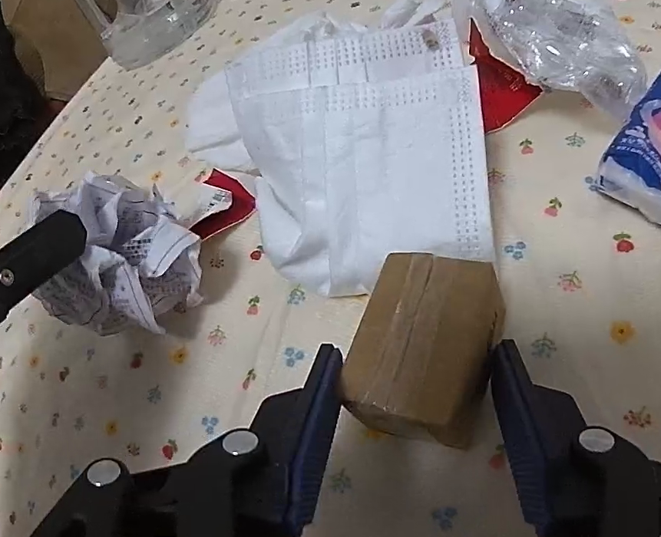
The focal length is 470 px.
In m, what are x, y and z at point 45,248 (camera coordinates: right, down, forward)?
(-0.101, -0.005, 0.144)

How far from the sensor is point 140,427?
0.176 metres

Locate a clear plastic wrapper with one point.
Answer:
(556, 37)

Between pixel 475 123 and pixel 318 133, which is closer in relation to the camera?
pixel 475 123

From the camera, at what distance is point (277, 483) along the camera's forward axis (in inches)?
2.97

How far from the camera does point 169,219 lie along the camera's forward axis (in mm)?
184

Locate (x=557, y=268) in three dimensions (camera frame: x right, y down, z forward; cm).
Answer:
(7.3, 0.1, 14.0)

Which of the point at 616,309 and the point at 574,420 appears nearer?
the point at 574,420

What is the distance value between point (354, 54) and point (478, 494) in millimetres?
150

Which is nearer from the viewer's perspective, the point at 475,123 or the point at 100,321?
the point at 475,123

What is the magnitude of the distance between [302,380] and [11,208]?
35.4 cm

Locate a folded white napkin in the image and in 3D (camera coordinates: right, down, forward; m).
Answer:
(368, 152), at (0.012, -0.038, 0.153)

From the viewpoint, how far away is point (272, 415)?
0.310 feet

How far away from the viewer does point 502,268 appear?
0.148 metres

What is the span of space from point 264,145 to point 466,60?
0.081 metres

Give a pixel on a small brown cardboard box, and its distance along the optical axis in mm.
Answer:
(422, 344), 113 mm

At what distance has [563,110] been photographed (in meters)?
0.173

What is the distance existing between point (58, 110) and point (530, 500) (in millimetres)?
763

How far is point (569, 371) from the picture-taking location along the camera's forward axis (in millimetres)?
122

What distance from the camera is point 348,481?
134 mm
